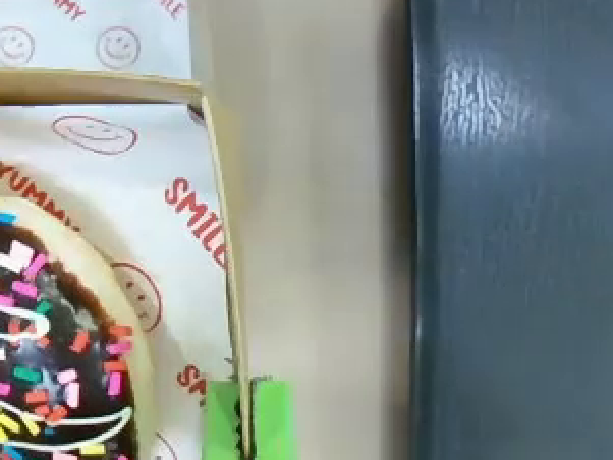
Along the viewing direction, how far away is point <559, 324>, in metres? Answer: 0.341
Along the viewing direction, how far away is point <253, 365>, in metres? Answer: 0.337
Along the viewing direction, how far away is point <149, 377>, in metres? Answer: 0.157
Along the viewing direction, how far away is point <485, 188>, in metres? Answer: 0.318
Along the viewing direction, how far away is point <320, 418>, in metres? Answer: 0.349
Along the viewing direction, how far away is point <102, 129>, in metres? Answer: 0.139
